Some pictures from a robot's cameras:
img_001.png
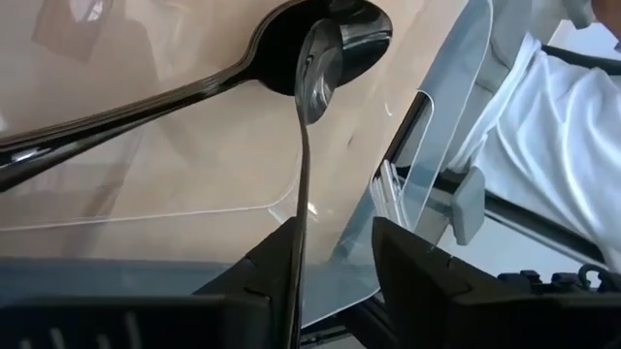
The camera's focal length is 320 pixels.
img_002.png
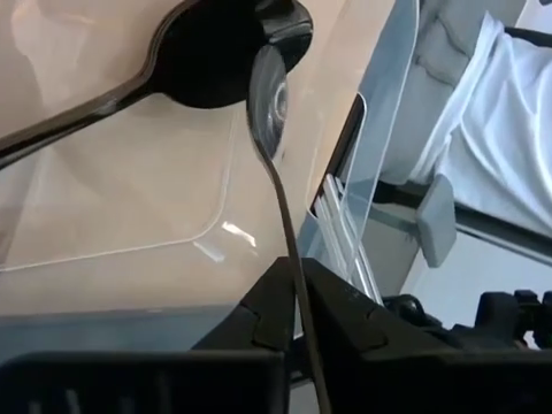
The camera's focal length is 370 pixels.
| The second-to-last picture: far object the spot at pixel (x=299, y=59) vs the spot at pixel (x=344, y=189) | The spot at pixel (x=344, y=189). |
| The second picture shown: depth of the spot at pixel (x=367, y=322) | 6.7 centimeters. |
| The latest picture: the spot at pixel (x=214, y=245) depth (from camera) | 22.6 centimeters. |
